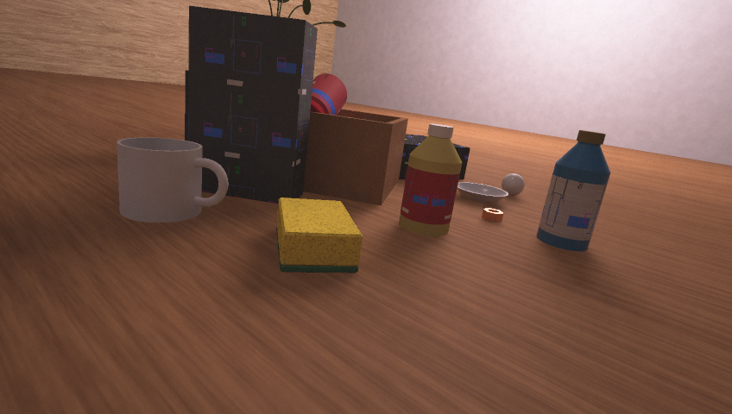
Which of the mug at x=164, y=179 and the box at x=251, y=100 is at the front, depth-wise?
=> The mug.
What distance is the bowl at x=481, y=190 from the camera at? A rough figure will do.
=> About 30 inches.
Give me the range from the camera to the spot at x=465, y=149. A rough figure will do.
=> About 34 inches.
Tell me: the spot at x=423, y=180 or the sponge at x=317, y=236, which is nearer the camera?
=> The sponge at x=317, y=236.
